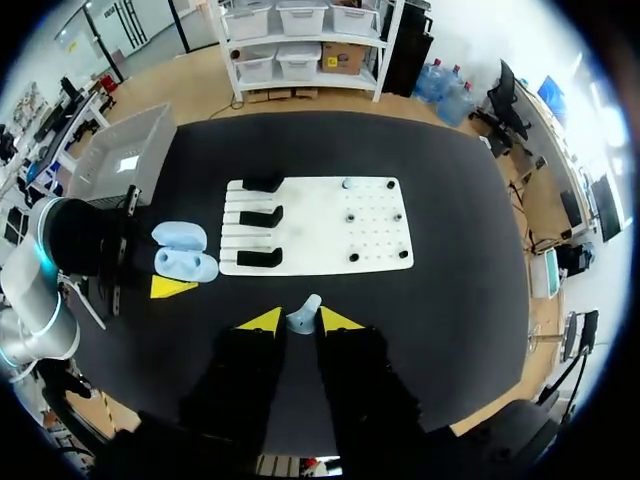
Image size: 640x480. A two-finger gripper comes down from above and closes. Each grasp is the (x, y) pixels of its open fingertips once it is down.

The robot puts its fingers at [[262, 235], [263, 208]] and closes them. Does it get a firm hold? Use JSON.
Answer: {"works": true}

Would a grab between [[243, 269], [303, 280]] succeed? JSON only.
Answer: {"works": false, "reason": "finger_hits_object"}

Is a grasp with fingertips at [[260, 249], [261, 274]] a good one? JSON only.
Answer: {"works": true}

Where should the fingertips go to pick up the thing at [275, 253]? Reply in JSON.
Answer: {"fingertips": [[262, 247], [263, 276]]}

